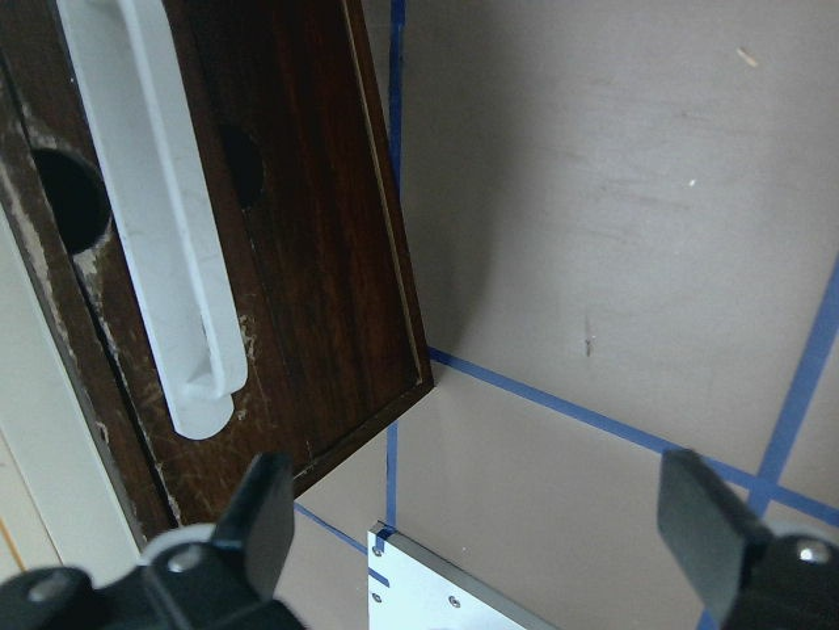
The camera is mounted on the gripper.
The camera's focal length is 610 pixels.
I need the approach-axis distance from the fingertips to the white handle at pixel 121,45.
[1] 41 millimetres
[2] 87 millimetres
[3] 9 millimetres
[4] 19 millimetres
[2]
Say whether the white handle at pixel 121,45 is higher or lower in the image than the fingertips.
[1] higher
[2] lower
[1]
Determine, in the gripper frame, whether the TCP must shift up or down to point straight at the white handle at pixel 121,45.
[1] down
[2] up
[2]
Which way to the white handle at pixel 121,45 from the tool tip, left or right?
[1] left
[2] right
[1]
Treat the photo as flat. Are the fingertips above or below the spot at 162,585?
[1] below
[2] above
[2]
